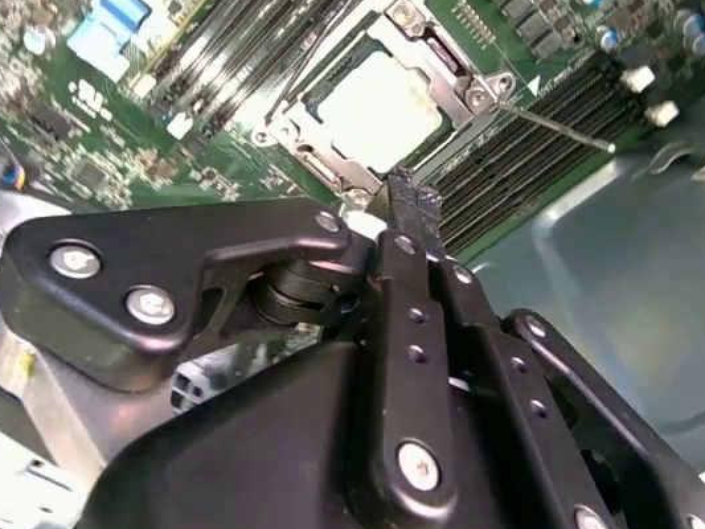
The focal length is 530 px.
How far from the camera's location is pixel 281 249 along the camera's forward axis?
100 millimetres

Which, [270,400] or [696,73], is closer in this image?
[270,400]

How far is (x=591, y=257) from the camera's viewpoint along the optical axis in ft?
0.71

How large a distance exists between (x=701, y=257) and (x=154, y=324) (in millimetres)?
184

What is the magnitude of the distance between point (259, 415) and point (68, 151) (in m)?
0.22

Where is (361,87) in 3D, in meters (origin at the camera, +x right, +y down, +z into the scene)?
(0.004, -0.073, 0.215)

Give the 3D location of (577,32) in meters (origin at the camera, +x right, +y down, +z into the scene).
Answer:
(0.091, -0.094, 0.207)

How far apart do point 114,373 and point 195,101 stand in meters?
0.18

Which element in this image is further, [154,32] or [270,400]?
[154,32]

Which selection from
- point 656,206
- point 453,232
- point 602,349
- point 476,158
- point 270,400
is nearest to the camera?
point 270,400

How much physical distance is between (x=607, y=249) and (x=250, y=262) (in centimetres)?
17.1

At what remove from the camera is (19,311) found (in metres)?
0.07

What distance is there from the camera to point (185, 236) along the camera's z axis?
8.8cm

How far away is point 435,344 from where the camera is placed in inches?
3.46

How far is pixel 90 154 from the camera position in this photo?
0.24m

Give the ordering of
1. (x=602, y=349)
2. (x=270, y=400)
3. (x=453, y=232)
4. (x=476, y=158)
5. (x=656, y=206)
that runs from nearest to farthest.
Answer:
(x=270, y=400)
(x=602, y=349)
(x=656, y=206)
(x=476, y=158)
(x=453, y=232)

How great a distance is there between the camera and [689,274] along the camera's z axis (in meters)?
0.18

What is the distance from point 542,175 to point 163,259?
8.05 inches

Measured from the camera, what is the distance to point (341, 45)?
21.0 centimetres

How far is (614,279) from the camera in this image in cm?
20.0

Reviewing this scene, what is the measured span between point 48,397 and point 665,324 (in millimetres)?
178

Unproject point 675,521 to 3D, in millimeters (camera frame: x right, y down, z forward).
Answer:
(48, 38, 78)

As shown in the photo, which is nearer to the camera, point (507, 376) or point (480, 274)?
point (507, 376)
